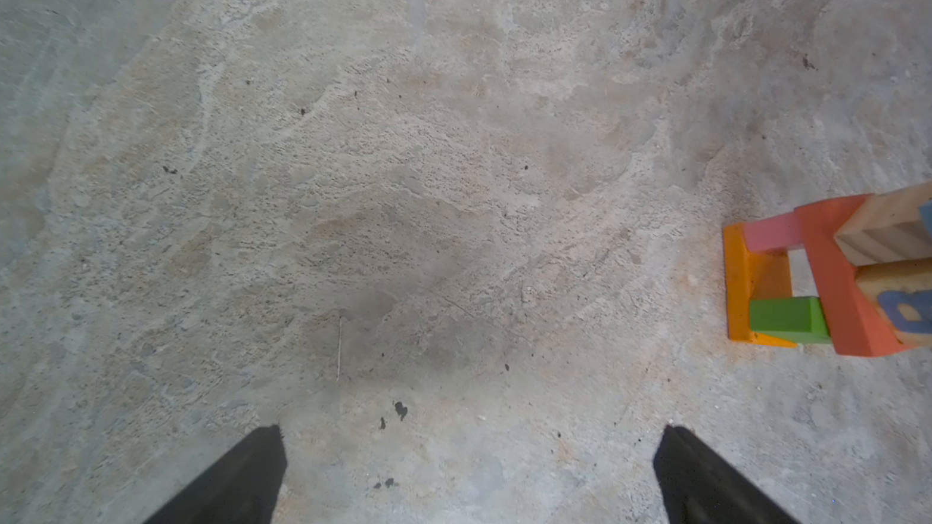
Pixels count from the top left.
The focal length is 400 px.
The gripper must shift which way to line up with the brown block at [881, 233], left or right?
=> Right for the brown block at [881, 233].
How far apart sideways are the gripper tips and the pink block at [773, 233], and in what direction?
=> My estimate is 14.9 cm to the right.
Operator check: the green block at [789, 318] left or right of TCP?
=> Right, judging by the image.
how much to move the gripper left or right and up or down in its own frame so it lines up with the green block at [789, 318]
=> To line the gripper up with the green block at [789, 318] in its own frame, it should move 14.5 cm to the right and 3.1 cm down.
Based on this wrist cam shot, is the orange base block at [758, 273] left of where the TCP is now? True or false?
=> false
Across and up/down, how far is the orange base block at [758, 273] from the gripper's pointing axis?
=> You'd move 15.0 cm to the right and 2.9 cm down.
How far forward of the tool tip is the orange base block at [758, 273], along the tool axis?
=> 10.9 cm from the fingertips.
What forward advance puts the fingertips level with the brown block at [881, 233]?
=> About 6.6 cm along the axis.
